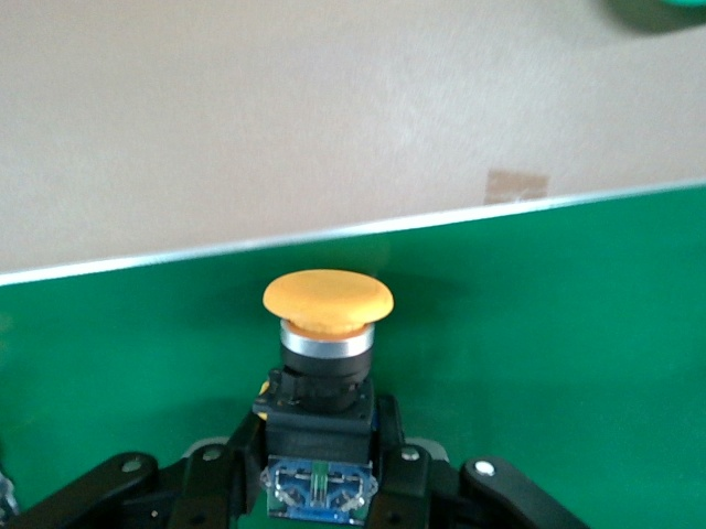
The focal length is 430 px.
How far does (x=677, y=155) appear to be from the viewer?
0.650ft

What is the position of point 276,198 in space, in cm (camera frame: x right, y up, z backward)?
(-4.1, 3.5, -22.0)

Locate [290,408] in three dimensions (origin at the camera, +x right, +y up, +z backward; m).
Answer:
(-0.020, -0.043, -0.128)

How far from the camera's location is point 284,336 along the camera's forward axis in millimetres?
128

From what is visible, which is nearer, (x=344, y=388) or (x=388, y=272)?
(x=344, y=388)

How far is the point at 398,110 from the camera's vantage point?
0.679ft

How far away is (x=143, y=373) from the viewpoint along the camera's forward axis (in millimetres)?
162

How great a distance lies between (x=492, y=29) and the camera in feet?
0.65

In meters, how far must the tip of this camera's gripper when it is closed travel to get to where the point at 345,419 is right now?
0.04

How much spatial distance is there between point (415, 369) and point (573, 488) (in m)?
0.07

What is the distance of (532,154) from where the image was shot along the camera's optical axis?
0.20 meters

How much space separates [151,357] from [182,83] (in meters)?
0.14

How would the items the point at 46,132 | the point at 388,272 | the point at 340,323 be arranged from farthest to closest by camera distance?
the point at 46,132
the point at 388,272
the point at 340,323

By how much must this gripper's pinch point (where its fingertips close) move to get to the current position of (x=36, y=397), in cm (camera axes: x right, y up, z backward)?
(-11.6, 0.7, -0.5)

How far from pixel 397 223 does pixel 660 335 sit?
119mm

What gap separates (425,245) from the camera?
0.477 ft

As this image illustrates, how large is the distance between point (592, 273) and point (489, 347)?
43 millimetres

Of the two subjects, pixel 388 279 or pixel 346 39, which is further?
pixel 346 39

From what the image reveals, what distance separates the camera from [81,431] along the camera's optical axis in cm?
16.9

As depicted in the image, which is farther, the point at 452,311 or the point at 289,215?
the point at 289,215

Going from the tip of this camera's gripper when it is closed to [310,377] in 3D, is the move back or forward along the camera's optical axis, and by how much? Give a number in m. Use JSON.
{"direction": "back", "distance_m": 0.037}

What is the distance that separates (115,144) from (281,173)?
9.1 cm

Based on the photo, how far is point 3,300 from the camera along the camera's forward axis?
16.1 cm

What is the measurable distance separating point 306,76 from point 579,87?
0.13 metres

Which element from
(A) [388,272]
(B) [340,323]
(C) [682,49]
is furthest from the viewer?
(C) [682,49]

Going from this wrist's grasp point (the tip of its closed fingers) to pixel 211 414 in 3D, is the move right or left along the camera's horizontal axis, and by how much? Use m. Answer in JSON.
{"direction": "left", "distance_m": 0.045}

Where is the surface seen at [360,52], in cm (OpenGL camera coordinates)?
(0.2, 10.3, -20.4)
